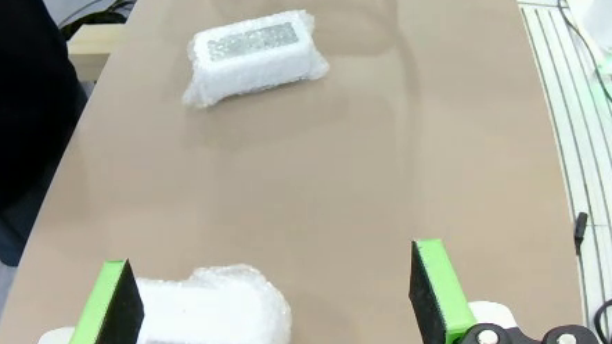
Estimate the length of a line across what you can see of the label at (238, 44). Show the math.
Physical size ≈ 10.8 cm
Endpoints: (208, 52), (294, 31)
Size in pixels = √((294 − 208)² + (52 − 31)²) = 89 px
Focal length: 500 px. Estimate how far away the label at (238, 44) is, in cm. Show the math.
Distance = focal length × physical size / size in pixels = 500 × 10.8 / 89 = 60.7 cm
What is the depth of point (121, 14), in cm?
214.8
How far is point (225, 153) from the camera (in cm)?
57.2
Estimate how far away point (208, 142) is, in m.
0.584
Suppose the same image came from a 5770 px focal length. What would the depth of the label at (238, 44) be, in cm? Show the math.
Distance = focal length × physical size / size in pixels = 5770 × 10.8 / 89 = 700.2 cm
